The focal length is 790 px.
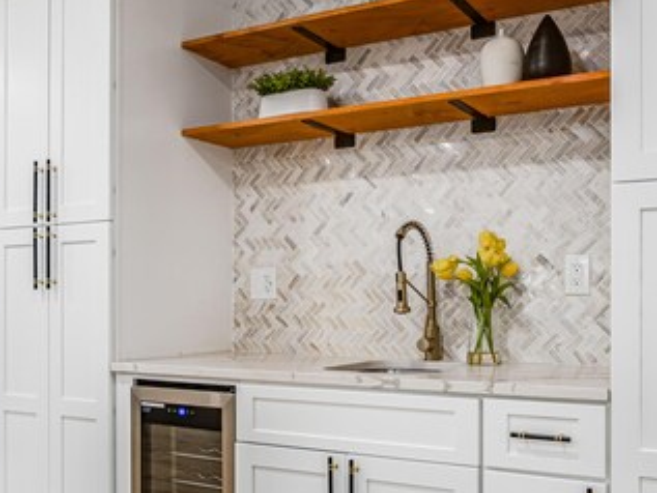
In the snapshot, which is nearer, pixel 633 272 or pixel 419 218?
pixel 633 272

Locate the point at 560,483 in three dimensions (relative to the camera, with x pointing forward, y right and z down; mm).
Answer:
(1957, 596, 609)

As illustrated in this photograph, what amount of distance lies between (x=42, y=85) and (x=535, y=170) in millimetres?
1849

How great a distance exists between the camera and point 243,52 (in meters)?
3.17

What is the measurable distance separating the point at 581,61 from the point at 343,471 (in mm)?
1526

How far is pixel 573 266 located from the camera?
8.28ft

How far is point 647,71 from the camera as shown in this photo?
1.95m

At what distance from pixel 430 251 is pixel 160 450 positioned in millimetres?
1157

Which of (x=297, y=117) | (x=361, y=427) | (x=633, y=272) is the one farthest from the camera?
(x=297, y=117)

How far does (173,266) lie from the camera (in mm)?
3080

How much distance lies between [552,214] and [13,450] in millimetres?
2202

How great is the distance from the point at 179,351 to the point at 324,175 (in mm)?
883

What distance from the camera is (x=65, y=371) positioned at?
297cm

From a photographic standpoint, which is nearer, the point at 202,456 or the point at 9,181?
the point at 202,456

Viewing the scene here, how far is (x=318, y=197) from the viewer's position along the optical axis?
313cm

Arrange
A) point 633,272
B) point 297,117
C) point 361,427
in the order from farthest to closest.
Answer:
1. point 297,117
2. point 361,427
3. point 633,272

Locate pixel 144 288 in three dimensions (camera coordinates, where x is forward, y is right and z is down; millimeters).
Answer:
(2959, -668, 159)

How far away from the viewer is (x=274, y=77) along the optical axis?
116 inches

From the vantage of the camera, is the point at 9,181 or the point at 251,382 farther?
the point at 9,181

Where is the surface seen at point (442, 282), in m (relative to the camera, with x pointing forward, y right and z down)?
(2.83, 0.41, 0.13)

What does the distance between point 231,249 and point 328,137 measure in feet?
2.12

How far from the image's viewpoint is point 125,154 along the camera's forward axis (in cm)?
291

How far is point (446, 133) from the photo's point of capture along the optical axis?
283cm
